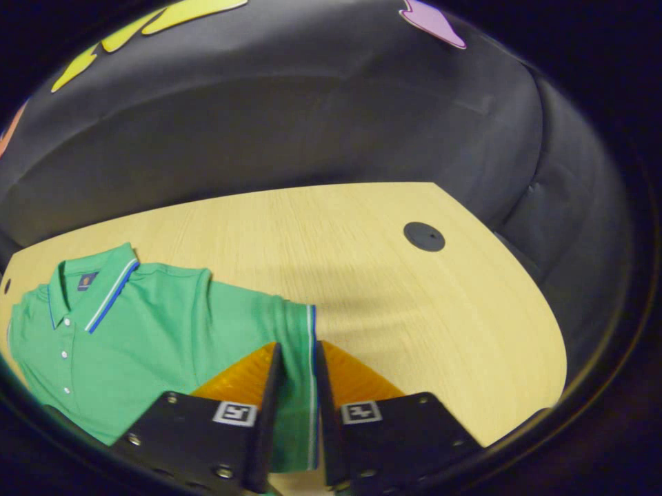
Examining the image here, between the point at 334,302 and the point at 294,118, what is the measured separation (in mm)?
252

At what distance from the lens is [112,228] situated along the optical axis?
0.207 m

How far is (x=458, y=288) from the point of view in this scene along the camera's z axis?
0.192 metres

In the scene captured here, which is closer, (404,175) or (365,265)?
(365,265)

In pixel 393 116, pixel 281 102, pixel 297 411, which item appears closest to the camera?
pixel 297 411

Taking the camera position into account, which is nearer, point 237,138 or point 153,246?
point 153,246

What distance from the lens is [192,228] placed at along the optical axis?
0.722 ft

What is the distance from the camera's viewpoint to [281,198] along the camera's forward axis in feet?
0.911

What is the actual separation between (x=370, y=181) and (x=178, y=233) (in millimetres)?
302

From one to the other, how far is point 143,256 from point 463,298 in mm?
340

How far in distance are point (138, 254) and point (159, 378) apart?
6.52 inches

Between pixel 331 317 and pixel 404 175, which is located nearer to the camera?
pixel 331 317

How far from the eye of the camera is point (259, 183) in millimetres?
297

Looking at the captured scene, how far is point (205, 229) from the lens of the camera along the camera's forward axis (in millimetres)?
221

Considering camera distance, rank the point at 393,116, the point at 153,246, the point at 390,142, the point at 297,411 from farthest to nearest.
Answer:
1. the point at 390,142
2. the point at 393,116
3. the point at 153,246
4. the point at 297,411

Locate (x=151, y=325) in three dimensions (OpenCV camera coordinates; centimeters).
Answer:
(-14.4, 7.3, 12.5)

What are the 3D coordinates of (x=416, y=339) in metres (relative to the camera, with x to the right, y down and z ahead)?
(0.070, 0.080, 0.151)

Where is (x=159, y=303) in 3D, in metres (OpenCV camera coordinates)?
(-0.147, 0.055, 0.144)

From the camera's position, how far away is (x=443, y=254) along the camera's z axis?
22.7 centimetres

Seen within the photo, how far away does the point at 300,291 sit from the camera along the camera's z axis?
0.175 metres

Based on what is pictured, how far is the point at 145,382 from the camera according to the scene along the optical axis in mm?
86

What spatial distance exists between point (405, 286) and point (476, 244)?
0.483 ft

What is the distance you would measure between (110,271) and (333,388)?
0.797 ft
